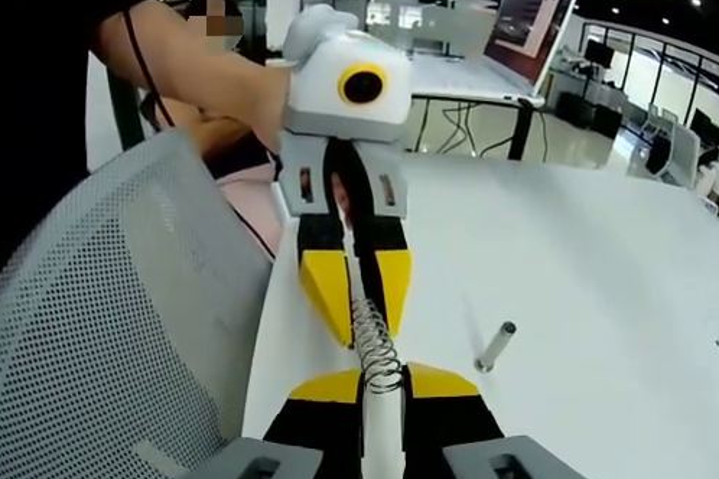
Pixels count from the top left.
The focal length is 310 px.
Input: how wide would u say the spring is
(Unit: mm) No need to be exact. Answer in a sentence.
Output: The physical width of the spring comes out to 17mm.
